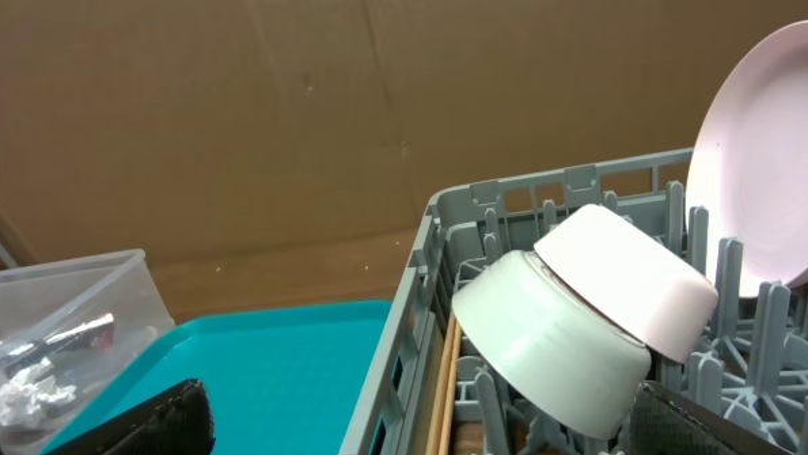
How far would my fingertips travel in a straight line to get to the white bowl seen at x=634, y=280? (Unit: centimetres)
19.0 centimetres
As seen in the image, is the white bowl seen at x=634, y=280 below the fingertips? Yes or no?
no
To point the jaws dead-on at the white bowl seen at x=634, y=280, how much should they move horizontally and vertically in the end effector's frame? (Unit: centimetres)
11.9 centimetres right, 4.8 centimetres down
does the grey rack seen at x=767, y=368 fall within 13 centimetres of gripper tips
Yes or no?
no
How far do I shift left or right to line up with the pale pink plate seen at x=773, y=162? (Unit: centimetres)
25.1 centimetres right
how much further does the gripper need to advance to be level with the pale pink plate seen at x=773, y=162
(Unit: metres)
0.236 metres
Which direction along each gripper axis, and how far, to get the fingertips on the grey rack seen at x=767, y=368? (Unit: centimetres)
20.1 centimetres right, 9.9 centimetres down, 12.8 centimetres forward
